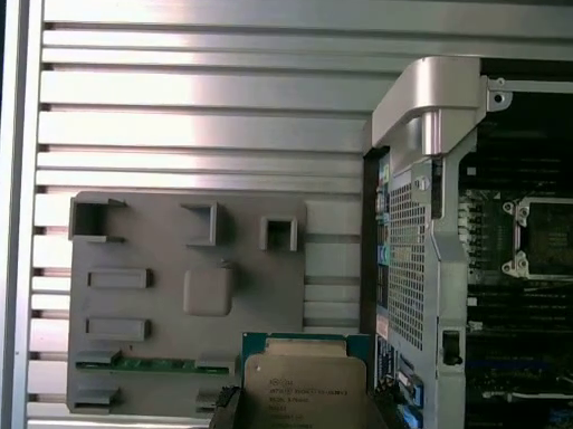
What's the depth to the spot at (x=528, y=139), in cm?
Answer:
41.1 centimeters
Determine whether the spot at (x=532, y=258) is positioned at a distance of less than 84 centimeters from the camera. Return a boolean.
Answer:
true
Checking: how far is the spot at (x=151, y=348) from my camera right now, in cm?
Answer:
40.4 centimeters
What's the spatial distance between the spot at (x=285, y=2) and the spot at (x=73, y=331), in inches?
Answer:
14.6 inches
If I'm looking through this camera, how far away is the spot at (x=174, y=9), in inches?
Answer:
17.0 inches
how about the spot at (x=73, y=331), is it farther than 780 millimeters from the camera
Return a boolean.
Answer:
false
